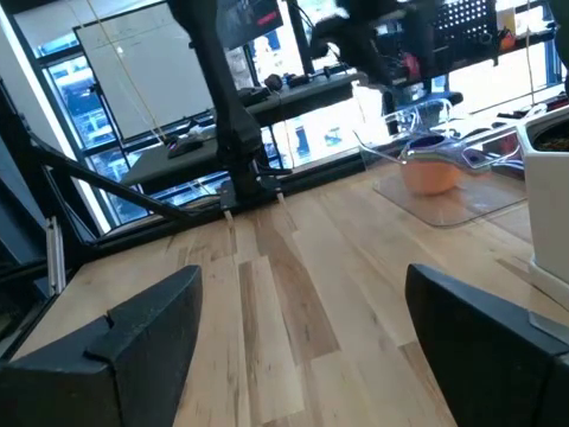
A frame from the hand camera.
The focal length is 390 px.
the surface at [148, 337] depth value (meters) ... 0.070
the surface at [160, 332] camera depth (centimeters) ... 7.4
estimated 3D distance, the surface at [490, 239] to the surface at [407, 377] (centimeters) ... 21.5
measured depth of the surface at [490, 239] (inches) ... 17.0
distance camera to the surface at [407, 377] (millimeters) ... 297
